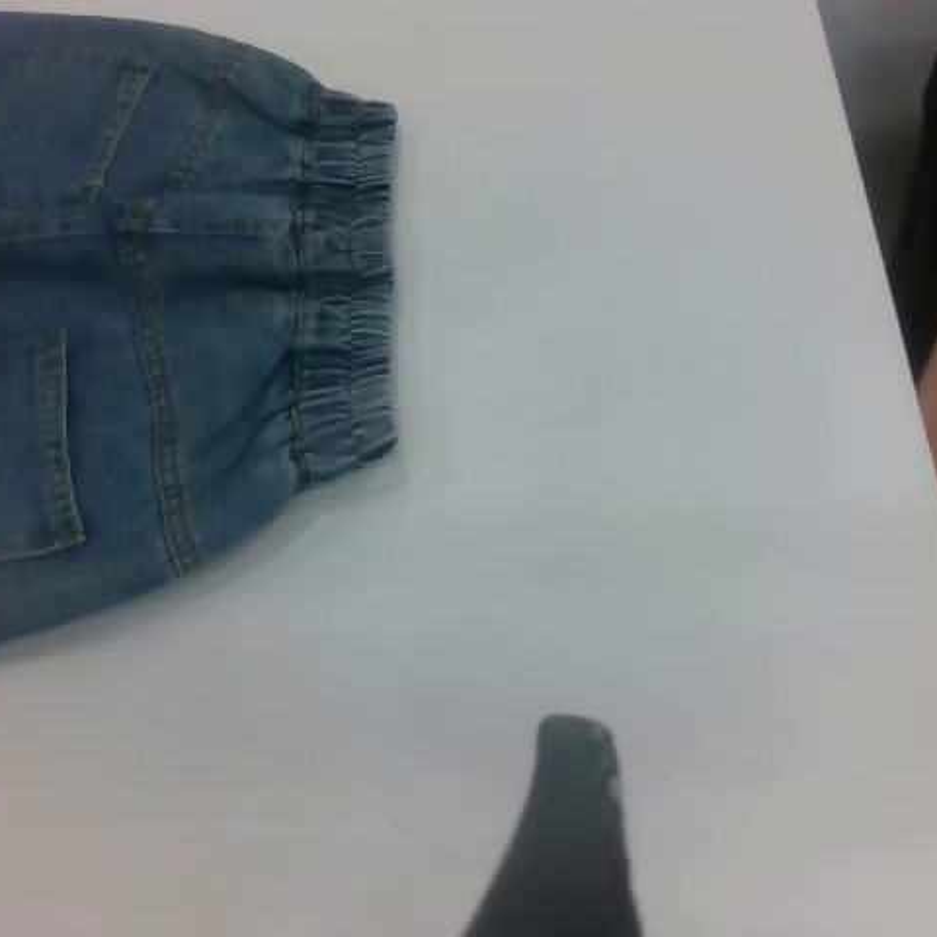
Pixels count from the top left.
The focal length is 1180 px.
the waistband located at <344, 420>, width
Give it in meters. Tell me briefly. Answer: Somewhere near 0.039m.
